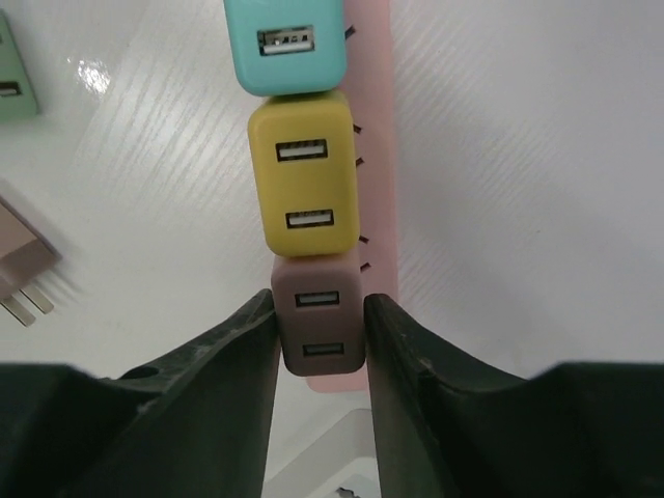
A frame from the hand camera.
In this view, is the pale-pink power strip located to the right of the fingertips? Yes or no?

Yes.

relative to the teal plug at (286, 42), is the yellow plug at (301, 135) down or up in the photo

down

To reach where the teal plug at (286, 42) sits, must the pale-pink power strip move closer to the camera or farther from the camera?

closer

